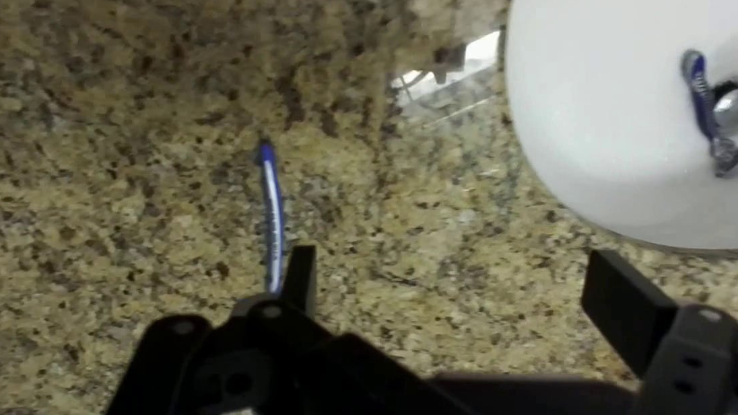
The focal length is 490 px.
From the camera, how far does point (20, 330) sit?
375 mm

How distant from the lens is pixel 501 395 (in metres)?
0.09

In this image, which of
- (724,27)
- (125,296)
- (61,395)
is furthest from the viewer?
(61,395)

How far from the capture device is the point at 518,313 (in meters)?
0.37

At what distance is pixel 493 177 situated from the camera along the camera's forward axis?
12.73 inches

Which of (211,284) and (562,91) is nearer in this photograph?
(562,91)

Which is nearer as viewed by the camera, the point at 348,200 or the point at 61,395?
the point at 348,200

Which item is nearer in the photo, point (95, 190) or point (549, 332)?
point (95, 190)

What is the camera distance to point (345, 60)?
289mm

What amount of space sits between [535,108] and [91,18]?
0.863ft

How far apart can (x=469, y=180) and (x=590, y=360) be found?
7.42 inches

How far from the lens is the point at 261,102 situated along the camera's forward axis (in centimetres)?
30.0

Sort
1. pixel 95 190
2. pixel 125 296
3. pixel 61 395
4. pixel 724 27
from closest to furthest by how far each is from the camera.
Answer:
pixel 724 27
pixel 95 190
pixel 125 296
pixel 61 395

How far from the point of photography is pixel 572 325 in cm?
37.8

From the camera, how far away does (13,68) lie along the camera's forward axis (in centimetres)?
28.8

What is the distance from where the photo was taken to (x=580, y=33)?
0.28m

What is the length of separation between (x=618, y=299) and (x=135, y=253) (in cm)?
31.2

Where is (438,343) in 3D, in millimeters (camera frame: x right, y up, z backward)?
(54, -106, -384)

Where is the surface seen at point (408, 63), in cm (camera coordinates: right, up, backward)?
(2.3, 8.5, -29.1)

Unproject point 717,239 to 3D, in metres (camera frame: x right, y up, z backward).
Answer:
(0.240, -0.022, -0.344)

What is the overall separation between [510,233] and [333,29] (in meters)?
0.18

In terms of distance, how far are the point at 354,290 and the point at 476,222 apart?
0.10m
